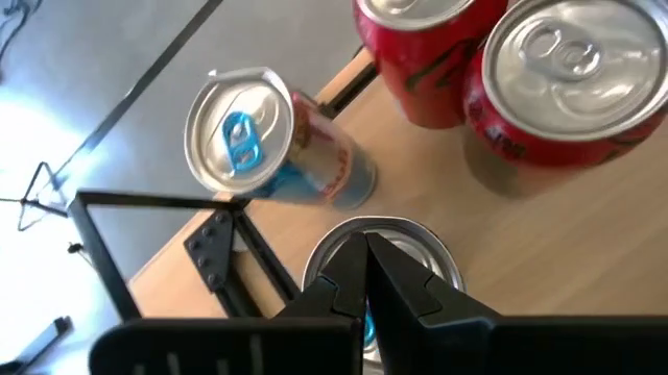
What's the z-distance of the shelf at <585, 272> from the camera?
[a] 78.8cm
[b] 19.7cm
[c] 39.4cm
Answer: [b]
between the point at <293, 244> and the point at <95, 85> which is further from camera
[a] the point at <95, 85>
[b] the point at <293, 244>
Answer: [a]
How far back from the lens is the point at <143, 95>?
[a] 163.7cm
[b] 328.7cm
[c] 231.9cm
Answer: [a]
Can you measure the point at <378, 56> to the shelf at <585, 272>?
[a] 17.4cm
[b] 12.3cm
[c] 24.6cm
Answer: [a]
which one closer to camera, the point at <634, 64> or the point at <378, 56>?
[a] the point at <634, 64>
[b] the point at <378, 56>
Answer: [a]
